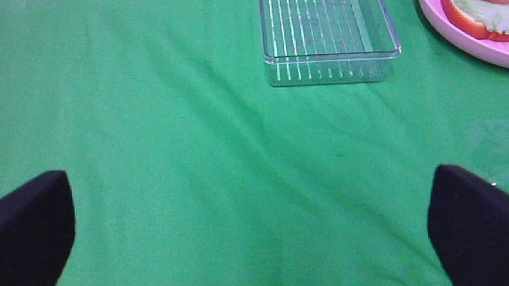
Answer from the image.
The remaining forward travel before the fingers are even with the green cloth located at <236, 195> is 22 centimetres.
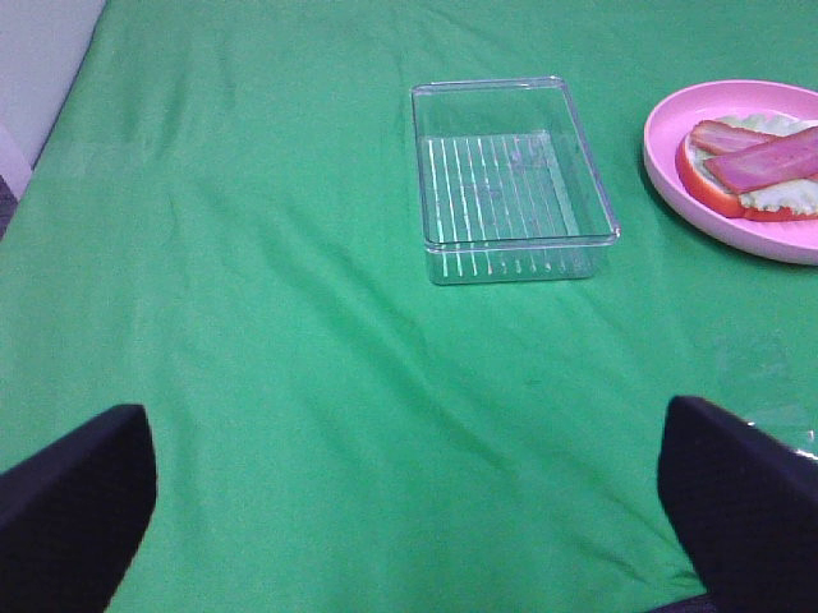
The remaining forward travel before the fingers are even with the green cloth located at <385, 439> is 22 centimetres.
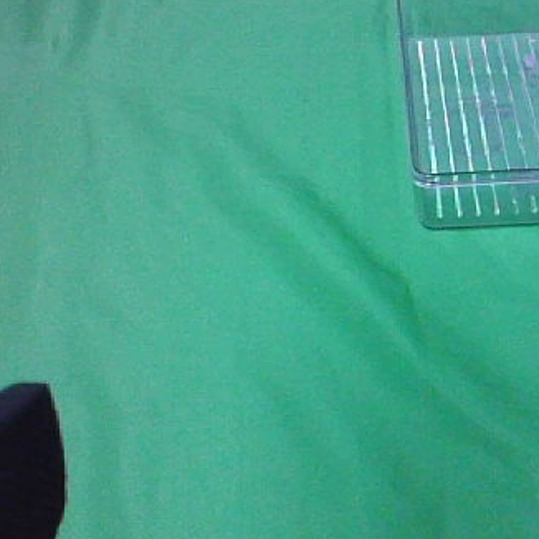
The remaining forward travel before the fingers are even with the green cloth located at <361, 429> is 22 centimetres.
